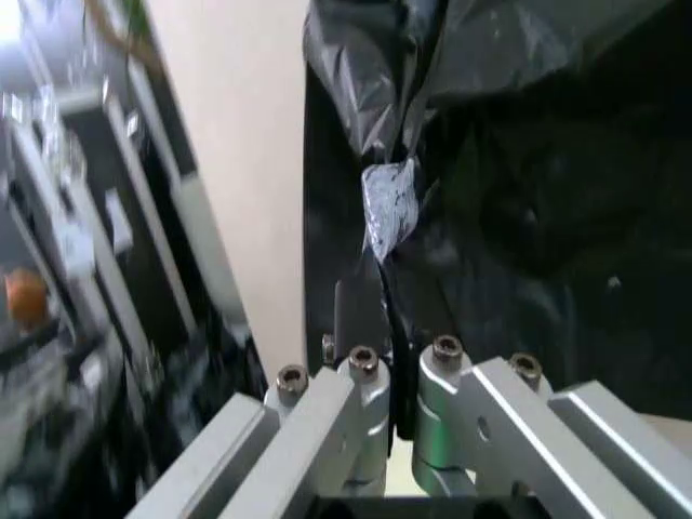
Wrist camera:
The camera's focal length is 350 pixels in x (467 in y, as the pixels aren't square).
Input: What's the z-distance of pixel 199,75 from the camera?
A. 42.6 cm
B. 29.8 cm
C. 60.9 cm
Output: C. 60.9 cm
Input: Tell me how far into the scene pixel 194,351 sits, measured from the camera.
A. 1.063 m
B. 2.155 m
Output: A. 1.063 m
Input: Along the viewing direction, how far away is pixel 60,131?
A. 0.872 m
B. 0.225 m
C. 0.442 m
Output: A. 0.872 m
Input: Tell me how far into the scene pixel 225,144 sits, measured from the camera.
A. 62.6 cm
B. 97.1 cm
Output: A. 62.6 cm
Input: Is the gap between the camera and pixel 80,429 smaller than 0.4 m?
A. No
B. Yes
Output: A. No
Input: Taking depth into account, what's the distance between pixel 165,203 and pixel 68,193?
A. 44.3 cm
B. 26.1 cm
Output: B. 26.1 cm
